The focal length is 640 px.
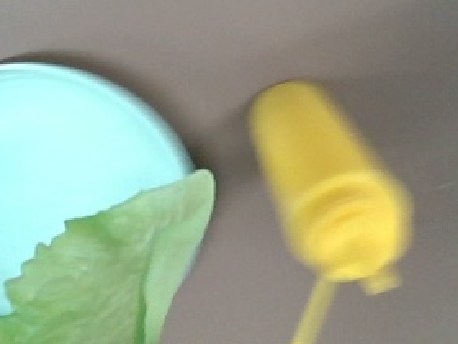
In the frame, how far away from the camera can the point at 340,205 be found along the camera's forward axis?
25.4 centimetres

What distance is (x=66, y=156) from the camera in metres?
0.394

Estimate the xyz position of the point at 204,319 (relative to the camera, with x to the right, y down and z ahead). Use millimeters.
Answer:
(-18, 108, 465)

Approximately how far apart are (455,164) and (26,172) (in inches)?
10.79

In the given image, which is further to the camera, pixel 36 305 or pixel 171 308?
pixel 171 308

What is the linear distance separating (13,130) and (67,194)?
54mm

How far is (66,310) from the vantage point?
167 millimetres

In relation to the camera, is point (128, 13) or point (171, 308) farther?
point (171, 308)

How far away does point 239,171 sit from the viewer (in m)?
0.409

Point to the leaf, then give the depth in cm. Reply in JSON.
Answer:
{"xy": [105, 297], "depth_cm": 16.5}

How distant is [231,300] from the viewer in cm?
45.7

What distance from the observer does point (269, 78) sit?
1.249 feet

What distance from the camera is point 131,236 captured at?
172 mm

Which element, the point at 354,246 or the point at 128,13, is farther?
the point at 128,13

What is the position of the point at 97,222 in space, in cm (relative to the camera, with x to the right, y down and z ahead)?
(-3.7, 1.4, 17.6)

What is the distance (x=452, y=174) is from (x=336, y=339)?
0.499 feet

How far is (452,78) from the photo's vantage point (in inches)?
15.15

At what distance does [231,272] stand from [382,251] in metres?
0.200
